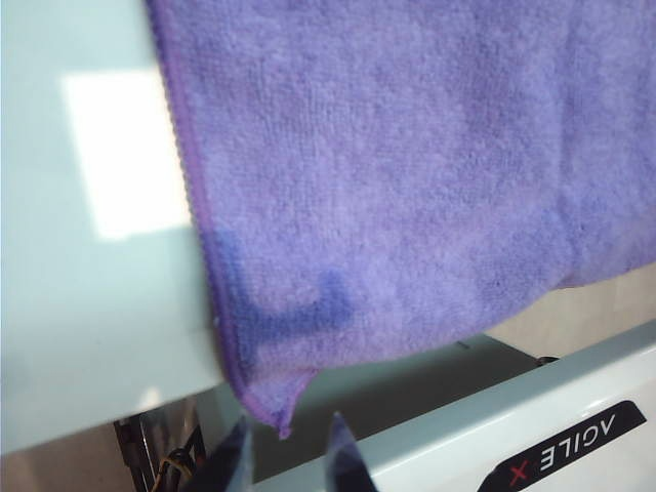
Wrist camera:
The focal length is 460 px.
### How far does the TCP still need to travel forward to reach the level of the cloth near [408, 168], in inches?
Approximately 3.7 inches

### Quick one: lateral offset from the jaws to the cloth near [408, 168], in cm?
Right by 3.4 centimeters

